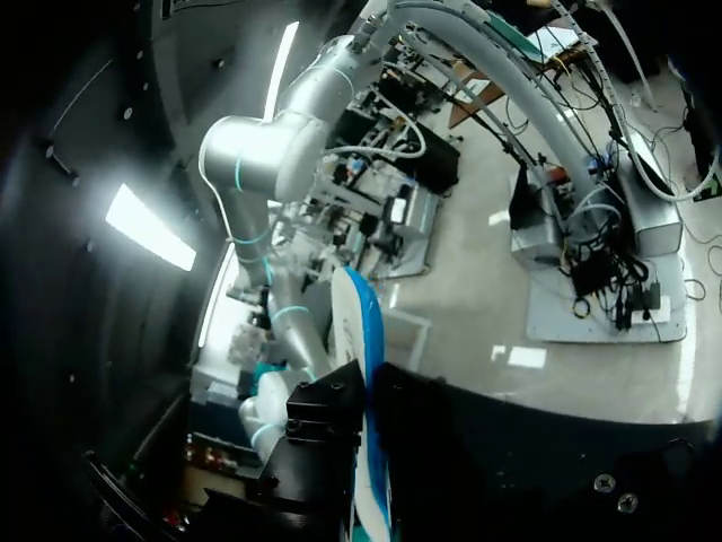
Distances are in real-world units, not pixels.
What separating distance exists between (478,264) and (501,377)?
2.394 feet

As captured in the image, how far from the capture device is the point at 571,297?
71.8cm

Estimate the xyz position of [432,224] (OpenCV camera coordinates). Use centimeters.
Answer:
(59.6, -48.4, 208.3)

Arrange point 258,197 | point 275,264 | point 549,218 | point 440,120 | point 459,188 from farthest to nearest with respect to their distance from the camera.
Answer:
point 440,120, point 459,188, point 549,218, point 275,264, point 258,197

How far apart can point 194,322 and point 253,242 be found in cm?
558.4

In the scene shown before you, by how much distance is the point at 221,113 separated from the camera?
232.4 centimetres

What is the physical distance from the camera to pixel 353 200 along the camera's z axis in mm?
2101

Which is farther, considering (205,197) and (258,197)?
(205,197)

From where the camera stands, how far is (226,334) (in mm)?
4642

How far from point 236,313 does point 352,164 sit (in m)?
4.27

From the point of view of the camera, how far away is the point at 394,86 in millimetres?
3225

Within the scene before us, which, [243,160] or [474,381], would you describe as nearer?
[243,160]

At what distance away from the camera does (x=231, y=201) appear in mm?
356

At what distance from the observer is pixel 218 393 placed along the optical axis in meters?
1.47

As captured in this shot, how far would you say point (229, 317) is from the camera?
469.9 centimetres

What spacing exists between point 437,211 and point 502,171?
765 mm

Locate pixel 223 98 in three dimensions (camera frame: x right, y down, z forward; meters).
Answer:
(-1.978, -2.466, 2.140)

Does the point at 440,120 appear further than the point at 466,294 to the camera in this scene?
Yes

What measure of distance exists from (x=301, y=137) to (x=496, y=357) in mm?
1221

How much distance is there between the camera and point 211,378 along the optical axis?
4345 millimetres

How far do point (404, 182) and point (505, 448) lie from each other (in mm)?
2152

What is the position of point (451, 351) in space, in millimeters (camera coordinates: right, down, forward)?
(515, 452, 1341)

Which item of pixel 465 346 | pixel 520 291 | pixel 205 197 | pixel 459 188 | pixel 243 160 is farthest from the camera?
pixel 205 197
